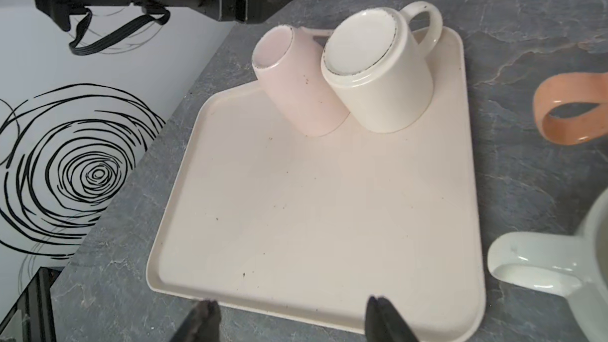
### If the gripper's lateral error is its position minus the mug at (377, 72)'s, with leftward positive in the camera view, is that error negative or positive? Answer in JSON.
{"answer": "positive"}

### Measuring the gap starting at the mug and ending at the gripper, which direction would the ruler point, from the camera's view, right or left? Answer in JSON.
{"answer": "left"}

